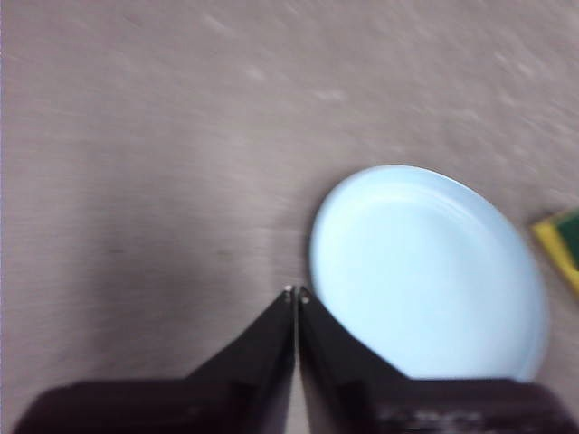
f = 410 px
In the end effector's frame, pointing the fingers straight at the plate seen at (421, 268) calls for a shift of 11 cm right and 9 cm down.
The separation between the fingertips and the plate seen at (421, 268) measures 24 cm.
